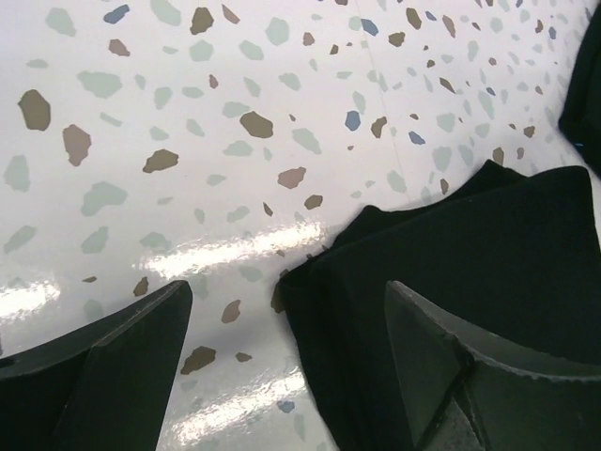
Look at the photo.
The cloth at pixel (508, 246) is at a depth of 0.268 meters.
